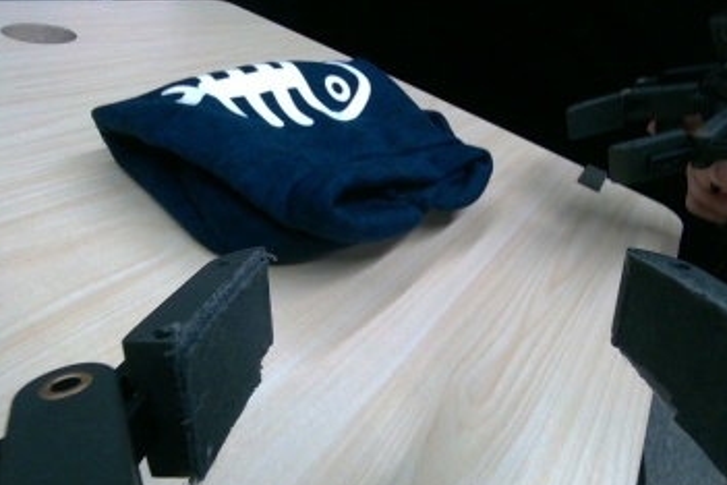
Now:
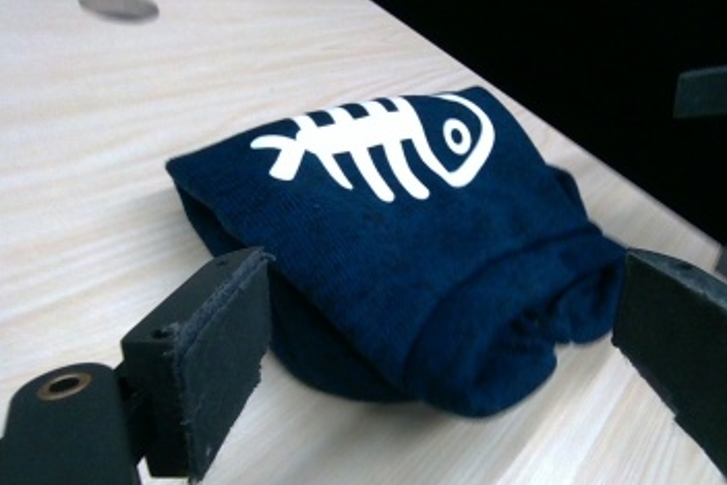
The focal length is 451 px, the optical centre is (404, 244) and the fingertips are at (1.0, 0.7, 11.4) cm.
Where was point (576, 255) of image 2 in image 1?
[441, 158]
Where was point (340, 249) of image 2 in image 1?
[233, 138]
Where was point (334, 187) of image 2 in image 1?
[231, 113]
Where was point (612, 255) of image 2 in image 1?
[469, 155]
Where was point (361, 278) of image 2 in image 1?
[250, 154]
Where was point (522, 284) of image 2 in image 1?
[386, 164]
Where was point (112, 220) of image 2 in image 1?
[51, 170]
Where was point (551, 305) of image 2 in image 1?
[420, 187]
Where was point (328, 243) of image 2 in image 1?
[223, 135]
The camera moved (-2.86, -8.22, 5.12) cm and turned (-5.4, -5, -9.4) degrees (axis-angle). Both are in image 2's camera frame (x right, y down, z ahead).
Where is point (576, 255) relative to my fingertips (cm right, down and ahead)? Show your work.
Match in image 1: (441, 158)
Lens distortion: small
Corrected for the turn = (441, 158) rotated by (5.4, 5, 9.4) degrees = (500, 123)
Shift in y = 123 - 255 = -132 px
Pixels from centre = 123 - 244 = -121 px
Depth = (focal length × move down - pixels from centre × move ahead) / shift = (451 × (-8.22) - (-121) × 5.12) / (-132) = (-3707.22 - (-619.52)) / (-132) = -3087.7 / (-132) = 23.4 cm
Right of the camera = (x - centre x) × depth / focal length = (576 - 404) × 23.4 / 451 = 8.9 cm
Down from the camera = (y - centre y) × depth / focal length = (255 - 244) × 23.4 / 451 = 0.6 cm
Offset = (right, down, depth) - fingertips = (8.9, 0.6, 23.4) - (1.0, 0.7, 11.4) = (7.9, -0.1, 12.0) cm
Between the fingers? no
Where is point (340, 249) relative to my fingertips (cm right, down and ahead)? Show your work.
Match in image 1: (233, 138)
Lens distortion: small
Corrected for the turn = (233, 138) rotated by (5.4, 5, 9.4) degrees = (295, 72)
Shift in y = 72 - 249 = -177 px
Pixels from centre = 72 - 244 = -172 px
Depth = (focal length × move down - pixels from centre × move ahead) / shift = (451 × (-8.22) - (-172) × 5.12) / (-177) = (-3707.22 - (-880.64)) / (-177) = -2826.58 / (-177) = 16.0 cm
Right of the camera = (x - centre x) × depth / focal length = (340 - 404) × 16.0 / 451 = -2.3 cm
Down from the camera = (y - centre y) × depth / focal length = (249 - 244) × 16.0 / 451 = 0.2 cm
Offset = (right, down, depth) - fingertips = (-2.3, 0.2, 16.0) - (1.0, 0.7, 11.4) = (-3.3, -0.5, 4.6) cm
Between the fingers? no
